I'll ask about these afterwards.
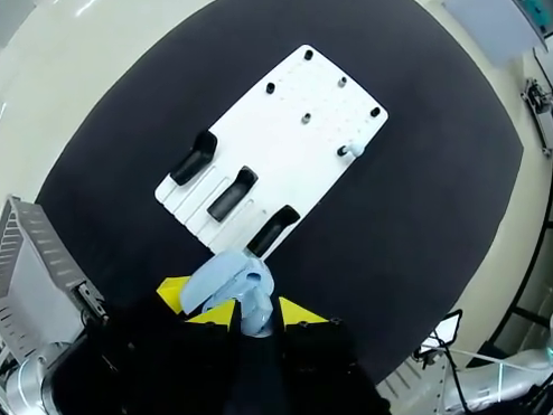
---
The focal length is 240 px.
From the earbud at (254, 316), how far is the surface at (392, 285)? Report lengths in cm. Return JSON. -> {"value_cm": 26.3}
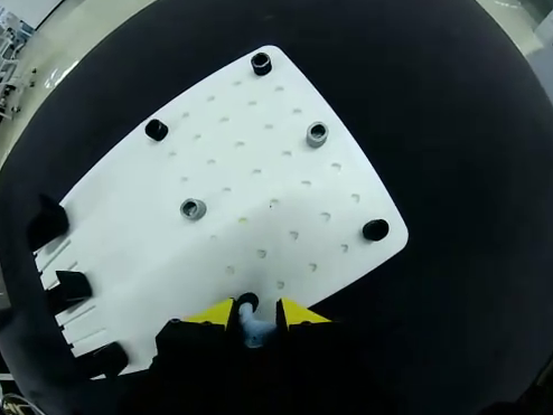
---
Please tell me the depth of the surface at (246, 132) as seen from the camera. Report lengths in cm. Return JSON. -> {"value_cm": 13.6}
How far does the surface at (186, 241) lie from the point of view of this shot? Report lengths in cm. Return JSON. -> {"value_cm": 13.2}
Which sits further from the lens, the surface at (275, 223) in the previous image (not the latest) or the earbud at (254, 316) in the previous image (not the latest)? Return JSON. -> {"value": "surface at (275, 223) in the previous image (not the latest)"}
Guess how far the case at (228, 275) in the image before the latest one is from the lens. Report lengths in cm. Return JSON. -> {"value_cm": 10.9}
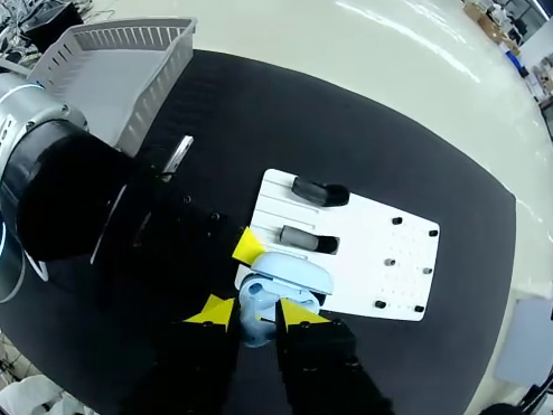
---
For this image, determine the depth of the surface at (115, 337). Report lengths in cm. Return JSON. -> {"value_cm": 23.1}
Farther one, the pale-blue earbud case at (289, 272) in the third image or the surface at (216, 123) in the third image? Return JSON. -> {"value": "surface at (216, 123) in the third image"}
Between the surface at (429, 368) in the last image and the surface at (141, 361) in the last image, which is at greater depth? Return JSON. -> {"value": "surface at (429, 368) in the last image"}
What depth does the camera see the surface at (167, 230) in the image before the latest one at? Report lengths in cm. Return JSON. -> {"value_cm": 13.4}
